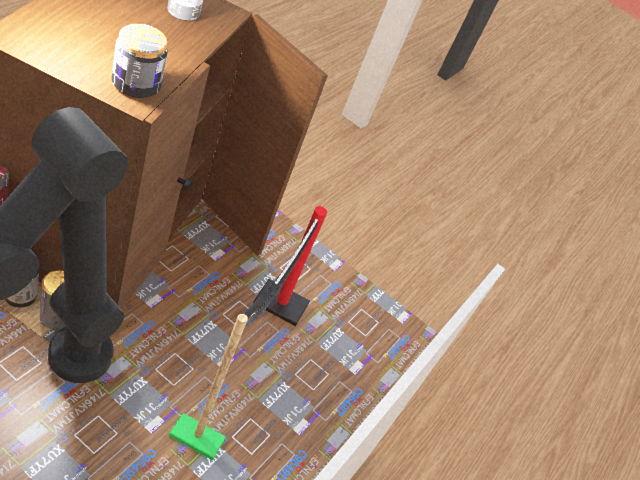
Compare the point at [442, 358] with the point at [226, 355]: which one is closer to the camera? Format: JSON
Answer:
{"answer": "point at [226, 355]"}
Compare the jar at [139, 60] with the point at [157, 246]: which one is closer to the camera? Format: JSON
Answer:
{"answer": "jar at [139, 60]"}
Compare the point at [525, 404] with the point at [3, 236]: which one is closer to the camera? Format: JSON
Answer:
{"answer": "point at [3, 236]"}
